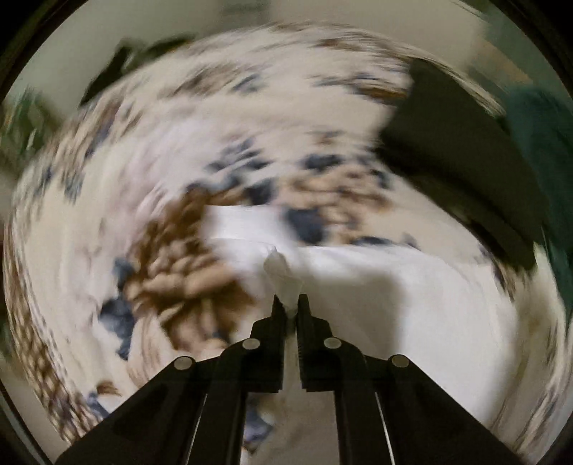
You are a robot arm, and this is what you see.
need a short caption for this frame A black gripper at a crumpled white cloth on floral-print fabric.
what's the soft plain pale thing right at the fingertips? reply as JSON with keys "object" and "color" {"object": "cloth", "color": "white"}
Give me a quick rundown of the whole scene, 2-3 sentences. A black two-fingered gripper reaches in from the bottom and is at a bunched-up white cloth. The cloth lies on a cream fabric with a brown and blue floral print. A dark folded piece that looks like cloth sits toward the upper right, and the background is blurry.
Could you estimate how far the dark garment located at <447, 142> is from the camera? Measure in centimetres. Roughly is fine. 18 centimetres
